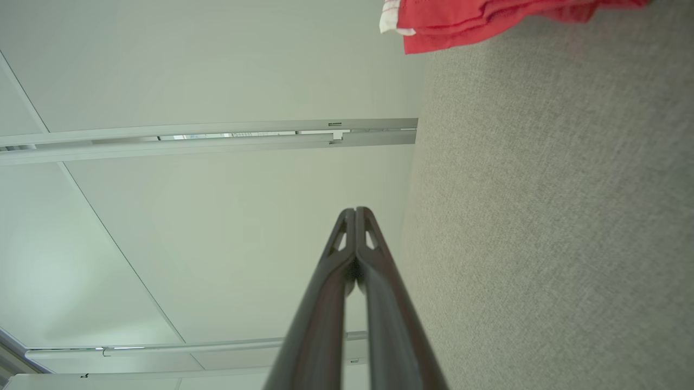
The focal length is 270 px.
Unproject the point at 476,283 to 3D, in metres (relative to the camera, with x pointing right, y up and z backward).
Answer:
(0.114, -0.079, -0.231)

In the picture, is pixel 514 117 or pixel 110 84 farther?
pixel 110 84

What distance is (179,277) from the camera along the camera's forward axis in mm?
851

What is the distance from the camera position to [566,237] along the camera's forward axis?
0.14 meters

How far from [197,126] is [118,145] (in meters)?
0.20

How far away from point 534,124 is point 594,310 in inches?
4.28

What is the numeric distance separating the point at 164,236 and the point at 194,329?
0.45 meters

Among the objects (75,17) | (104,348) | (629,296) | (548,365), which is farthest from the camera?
(104,348)

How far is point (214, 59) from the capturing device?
1.814 ft

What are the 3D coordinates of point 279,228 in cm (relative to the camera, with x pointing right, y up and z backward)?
(-19.6, -10.2, -78.3)

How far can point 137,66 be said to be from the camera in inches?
21.66

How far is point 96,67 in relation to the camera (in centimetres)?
54.3

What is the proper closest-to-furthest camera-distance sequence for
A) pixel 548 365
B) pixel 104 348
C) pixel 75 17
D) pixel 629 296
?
pixel 629 296, pixel 548 365, pixel 75 17, pixel 104 348

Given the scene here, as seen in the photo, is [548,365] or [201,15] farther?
[201,15]

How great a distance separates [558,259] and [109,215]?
0.97 meters

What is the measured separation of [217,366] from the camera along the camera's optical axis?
111.6cm

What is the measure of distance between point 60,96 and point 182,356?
3.334ft

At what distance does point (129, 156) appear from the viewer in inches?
25.35

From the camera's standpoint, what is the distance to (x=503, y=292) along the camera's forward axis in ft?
0.65

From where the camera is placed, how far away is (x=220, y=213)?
74.4 centimetres

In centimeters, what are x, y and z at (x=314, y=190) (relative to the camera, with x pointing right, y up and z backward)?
(-8.6, 0.7, -73.1)

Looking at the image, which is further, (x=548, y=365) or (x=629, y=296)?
(x=548, y=365)

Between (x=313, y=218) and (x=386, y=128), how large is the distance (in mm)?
324
